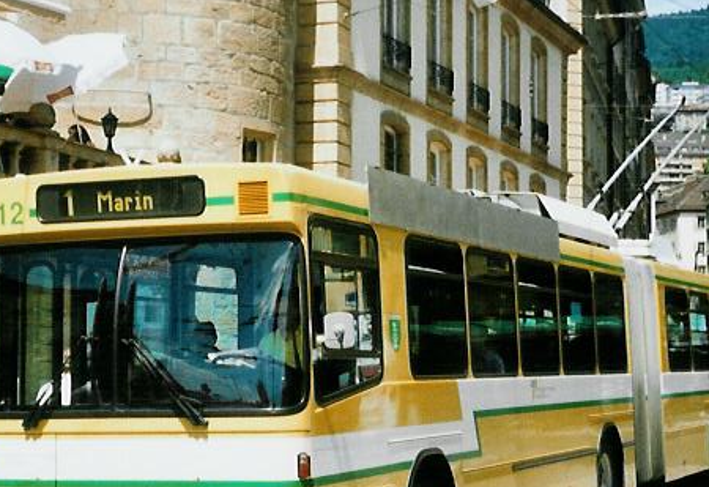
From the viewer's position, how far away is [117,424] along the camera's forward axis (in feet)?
29.9

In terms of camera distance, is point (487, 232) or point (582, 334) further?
point (582, 334)

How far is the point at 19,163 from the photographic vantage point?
16.4 metres

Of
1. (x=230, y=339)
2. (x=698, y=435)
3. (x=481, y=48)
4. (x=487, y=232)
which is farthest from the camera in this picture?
(x=481, y=48)

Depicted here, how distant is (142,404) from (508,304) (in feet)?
14.2

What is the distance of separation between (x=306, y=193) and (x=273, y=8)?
51.6 feet

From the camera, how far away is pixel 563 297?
14.0m

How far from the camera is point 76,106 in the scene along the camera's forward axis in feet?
74.6

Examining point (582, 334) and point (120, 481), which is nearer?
point (120, 481)

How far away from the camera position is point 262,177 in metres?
9.07

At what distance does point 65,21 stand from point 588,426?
39.6ft

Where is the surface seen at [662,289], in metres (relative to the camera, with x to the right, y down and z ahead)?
(3.72, 0.55, 17.81)

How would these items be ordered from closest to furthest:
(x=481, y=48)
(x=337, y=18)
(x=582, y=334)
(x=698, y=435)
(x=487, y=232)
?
(x=487, y=232) → (x=582, y=334) → (x=698, y=435) → (x=337, y=18) → (x=481, y=48)

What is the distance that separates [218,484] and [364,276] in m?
1.83

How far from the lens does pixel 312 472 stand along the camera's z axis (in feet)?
29.0

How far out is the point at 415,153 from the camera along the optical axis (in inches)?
1212

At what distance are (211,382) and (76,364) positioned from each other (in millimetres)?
970

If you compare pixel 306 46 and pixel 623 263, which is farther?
pixel 306 46

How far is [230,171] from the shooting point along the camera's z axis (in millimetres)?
9147

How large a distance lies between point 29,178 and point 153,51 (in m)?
13.5

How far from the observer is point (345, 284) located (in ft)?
31.4

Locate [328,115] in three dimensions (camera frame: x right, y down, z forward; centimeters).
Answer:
(-47, -230, 2662)

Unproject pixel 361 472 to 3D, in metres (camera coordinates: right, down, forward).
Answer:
(0.05, 1.49, 9.54)
